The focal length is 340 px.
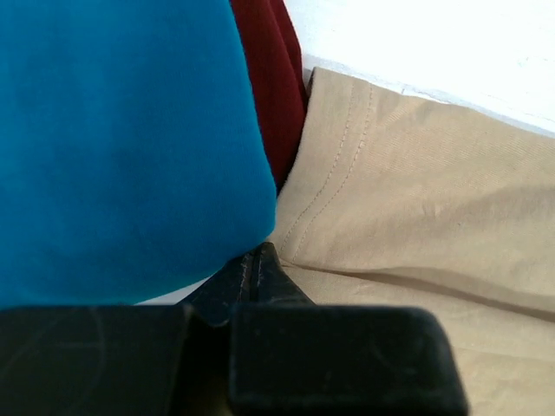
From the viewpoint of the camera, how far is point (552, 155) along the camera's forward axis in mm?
142

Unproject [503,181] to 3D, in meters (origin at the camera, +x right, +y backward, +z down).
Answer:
(0.099, -0.144, -0.013)

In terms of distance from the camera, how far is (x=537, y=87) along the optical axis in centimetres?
14.0

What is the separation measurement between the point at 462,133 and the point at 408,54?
3.9 cm

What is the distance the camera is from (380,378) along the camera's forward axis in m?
0.030

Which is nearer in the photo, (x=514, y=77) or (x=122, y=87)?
(x=122, y=87)

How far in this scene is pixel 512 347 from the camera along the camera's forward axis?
166 mm

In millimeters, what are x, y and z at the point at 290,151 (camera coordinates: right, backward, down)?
(8, -131, -23)

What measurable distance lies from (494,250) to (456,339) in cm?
4.8

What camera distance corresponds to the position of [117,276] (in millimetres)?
102

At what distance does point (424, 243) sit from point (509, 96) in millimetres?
70

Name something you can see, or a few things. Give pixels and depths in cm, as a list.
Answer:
- tan hem [417,190]: 14.3 cm
- dark red t-shirt [273,79]: 11.5 cm

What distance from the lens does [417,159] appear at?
0.141m

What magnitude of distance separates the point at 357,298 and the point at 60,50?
5.38 inches

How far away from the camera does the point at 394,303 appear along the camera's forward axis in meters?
0.152

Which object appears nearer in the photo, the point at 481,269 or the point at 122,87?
the point at 122,87

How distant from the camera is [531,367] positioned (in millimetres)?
171

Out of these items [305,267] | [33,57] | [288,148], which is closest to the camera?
[33,57]
